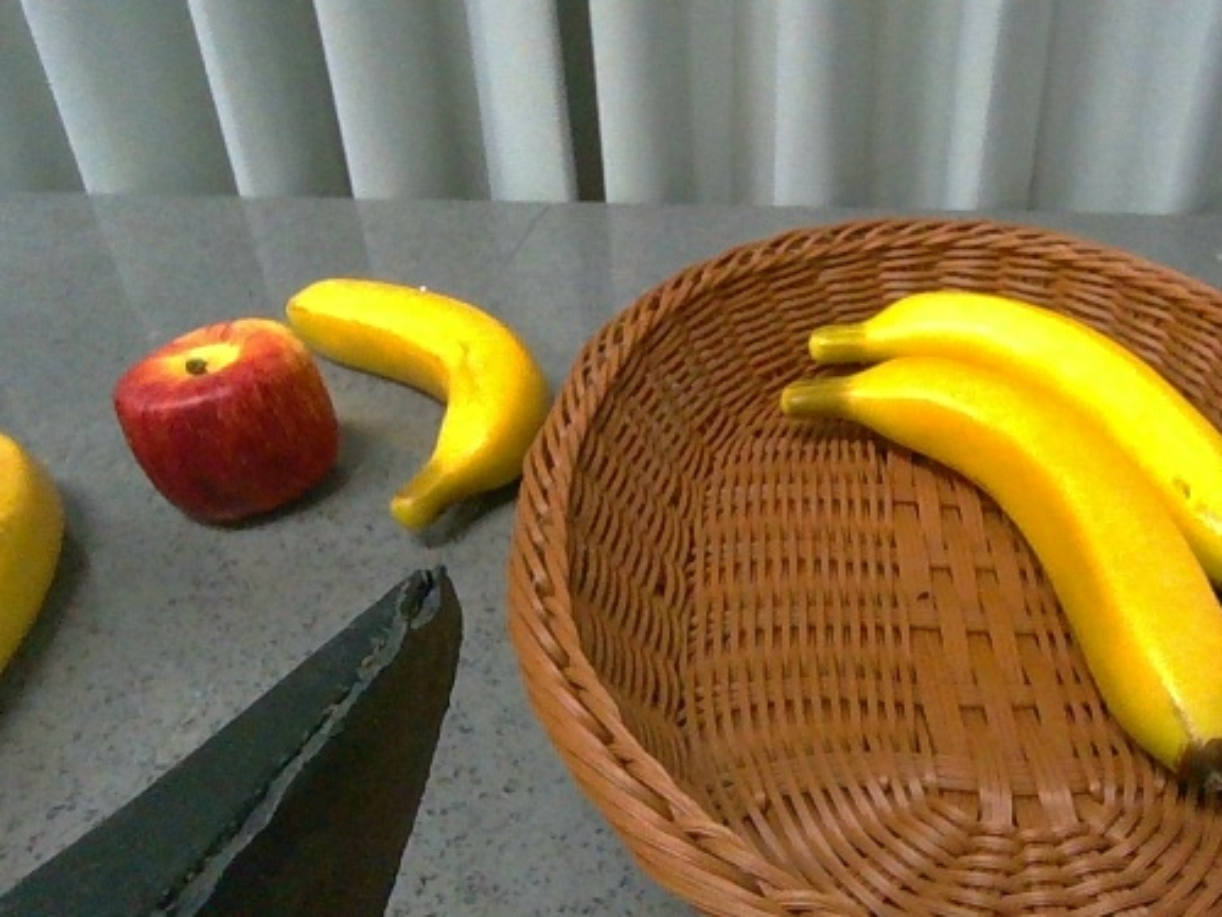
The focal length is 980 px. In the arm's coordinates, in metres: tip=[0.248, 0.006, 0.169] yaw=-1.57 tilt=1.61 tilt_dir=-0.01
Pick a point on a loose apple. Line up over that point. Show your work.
Loose apple: pixel (223, 416)
Where the gripper would land: below the picture
Gap right in the picture ≈ -0.188 m
Gap up in the picture ≈ 0.206 m
Picture right, in the arm's axes = (cos(yaw), sin(yaw)) = (cos(-1.57), sin(-1.57)) = (0.001, -1.000)
Picture up, in the arm's axes = (-sin(yaw), cos(yaw)) = (1.000, 0.001)
Move = gap right · picture right + gap up · picture up = -0.188 · (0.001, -1.000) + 0.206 · (1.000, 0.001) = (0.206, 0.188) m
Goal = tip + move = (0.248, 0.006) + (0.206, 0.188) = (0.454, 0.194) m
Distance to move = √(0.206² + 0.188²) = 0.279 m
Lined up already (within 0.02 m)? 0.279 ≥ 0.02, so no
